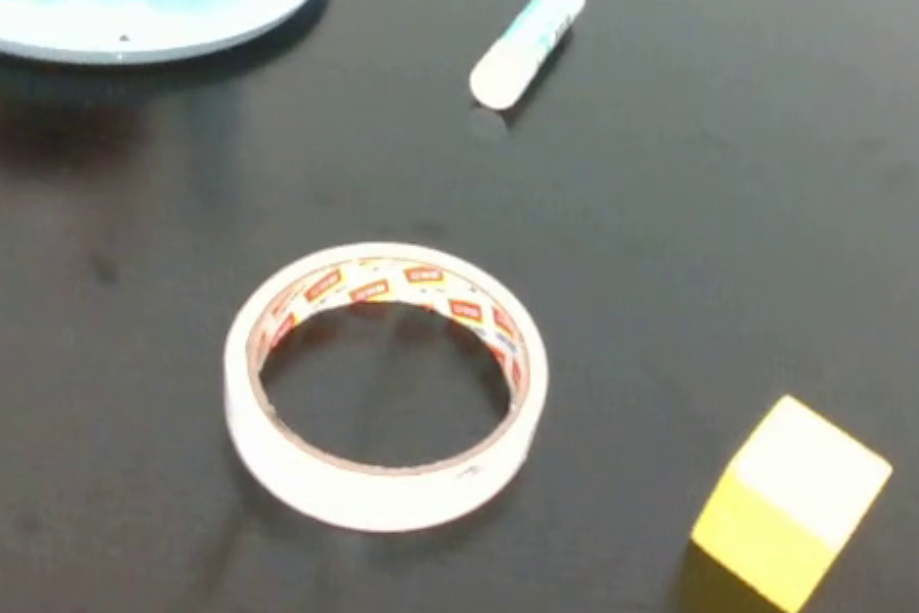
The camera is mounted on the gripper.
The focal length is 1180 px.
What's the overall length of the yellow block at pixel x=792, y=501, in inches?
Roughly 1.9 inches
Tell me the distance from the viewpoint to the yellow block at pixel x=792, y=501. (in inches)
Roughly 11.9 inches
